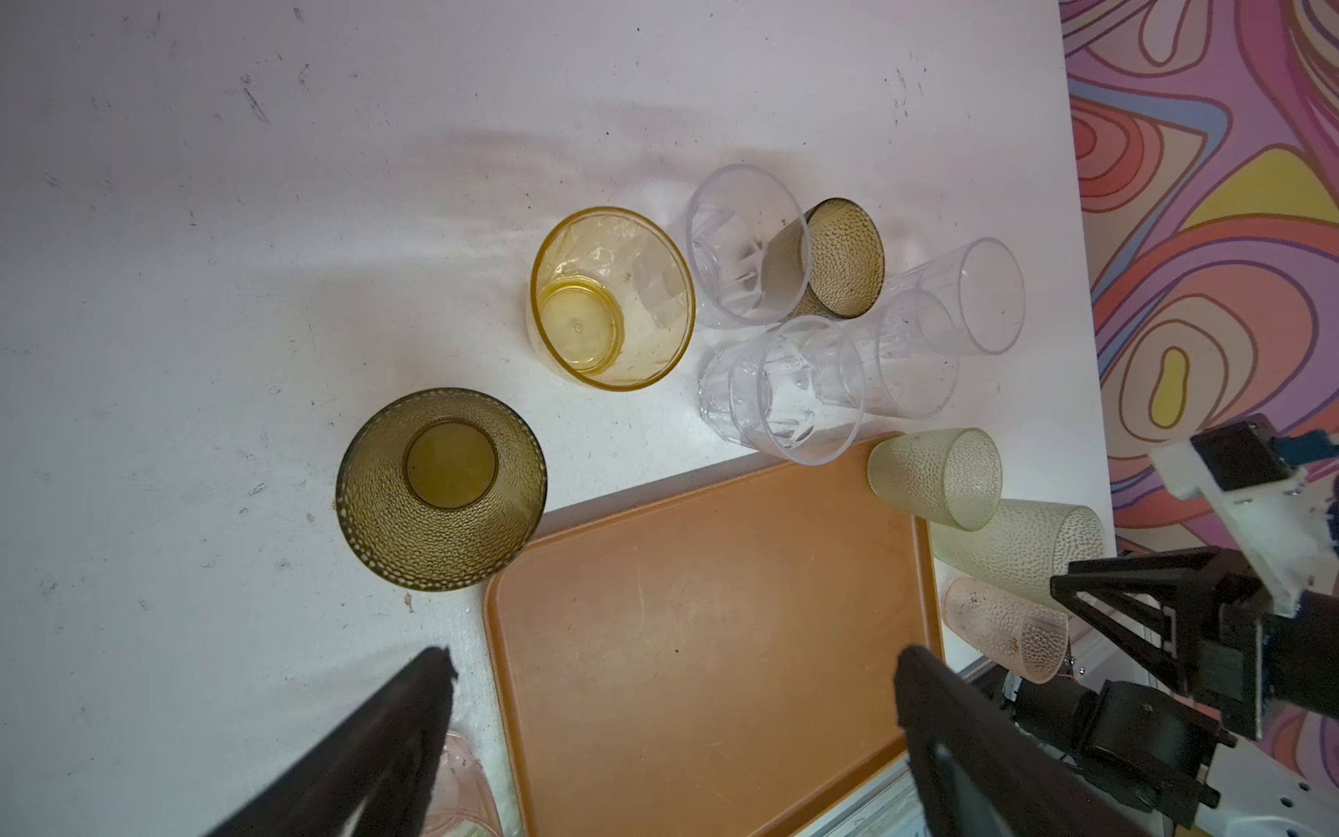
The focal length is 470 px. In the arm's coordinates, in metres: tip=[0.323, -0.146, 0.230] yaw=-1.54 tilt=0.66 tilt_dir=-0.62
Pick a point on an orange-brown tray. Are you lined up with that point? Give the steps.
Orange-brown tray: at (699, 629)
Going straight down, the gripper lands at: (518, 514)
Offset right in the picture ≈ 0.127 m
Offset up in the picture ≈ -0.088 m
Picture right, in the arm's axes = (cos(yaw), sin(yaw)) = (cos(-1.54), sin(-1.54)) = (0.031, -1.000)
Picture up, in the arm's axes = (-sin(yaw), cos(yaw)) = (1.000, 0.031)
Move = offset right * picture right + offset up * picture up = 0.127 * (0.031, -1.000) + (-0.088) * (1.000, 0.031) = (-0.084, -0.130) m
Target = tip + move = (0.323, -0.146) + (-0.084, -0.130) = (0.239, -0.276) m
Length of the move = sqrt((-0.084)^2 + (-0.130)^2) = 0.155 m
Lined up (within 0.02 m)? 0.155 >= 0.02, so no
